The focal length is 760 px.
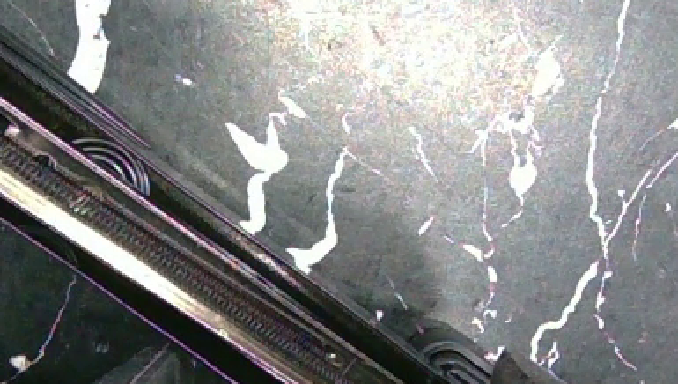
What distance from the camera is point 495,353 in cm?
17.2

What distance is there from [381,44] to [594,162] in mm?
55

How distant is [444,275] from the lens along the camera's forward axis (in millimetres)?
166

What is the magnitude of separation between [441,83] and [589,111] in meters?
0.034

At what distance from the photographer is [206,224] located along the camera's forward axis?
0.144m

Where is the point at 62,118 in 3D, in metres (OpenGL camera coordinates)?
(-0.049, 0.013, -0.138)

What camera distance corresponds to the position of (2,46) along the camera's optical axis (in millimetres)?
139

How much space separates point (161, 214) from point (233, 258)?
16 mm

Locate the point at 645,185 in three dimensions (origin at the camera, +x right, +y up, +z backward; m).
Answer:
(0.070, 0.001, -0.172)

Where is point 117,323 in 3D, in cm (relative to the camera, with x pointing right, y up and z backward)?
(-4.5, -2.7, -15.3)

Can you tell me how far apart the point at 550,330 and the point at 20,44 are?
0.126m

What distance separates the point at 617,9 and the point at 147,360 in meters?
0.119

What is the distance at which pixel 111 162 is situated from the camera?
0.465 feet

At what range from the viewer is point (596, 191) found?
17.0 centimetres

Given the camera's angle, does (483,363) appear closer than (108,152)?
No

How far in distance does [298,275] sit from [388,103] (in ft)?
0.130

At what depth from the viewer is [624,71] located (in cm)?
16.7

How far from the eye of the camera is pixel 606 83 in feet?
0.546

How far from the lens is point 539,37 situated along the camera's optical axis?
162 mm

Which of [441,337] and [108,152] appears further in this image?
[441,337]

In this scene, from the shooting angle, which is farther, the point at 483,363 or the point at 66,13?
the point at 483,363
